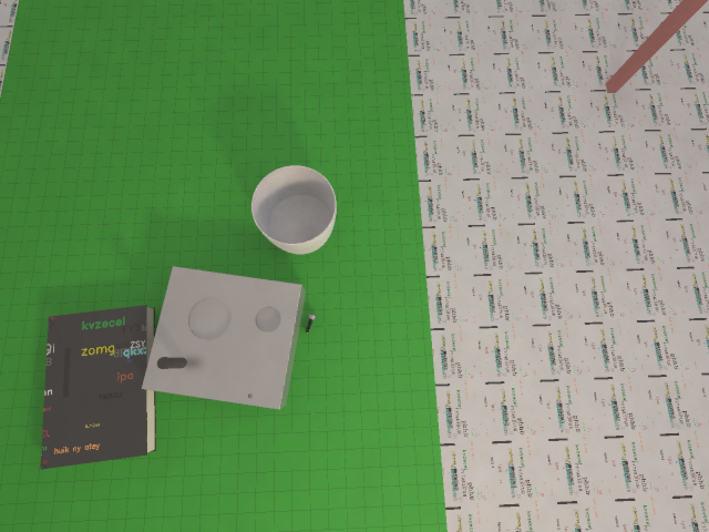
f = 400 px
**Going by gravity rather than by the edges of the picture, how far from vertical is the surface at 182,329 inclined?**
Approx. 89 degrees.

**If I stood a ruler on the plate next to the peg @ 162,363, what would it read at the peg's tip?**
Approx. 0.048 metres.

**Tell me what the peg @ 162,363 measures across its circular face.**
Approx. 0.012 metres.

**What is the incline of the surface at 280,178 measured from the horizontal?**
Approx. 86 degrees.

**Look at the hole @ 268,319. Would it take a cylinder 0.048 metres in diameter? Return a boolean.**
False

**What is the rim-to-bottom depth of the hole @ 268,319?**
Approx. 0.008 metres.

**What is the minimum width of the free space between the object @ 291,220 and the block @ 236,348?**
Approx. 0.040 metres.

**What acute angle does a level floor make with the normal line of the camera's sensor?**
Approx. 77 degrees.

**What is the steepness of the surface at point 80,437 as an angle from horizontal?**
Approx. 0 degrees.

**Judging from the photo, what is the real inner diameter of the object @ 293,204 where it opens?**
Approx. 0.098 metres.

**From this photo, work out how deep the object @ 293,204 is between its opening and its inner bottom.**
Approx. 0.068 metres.

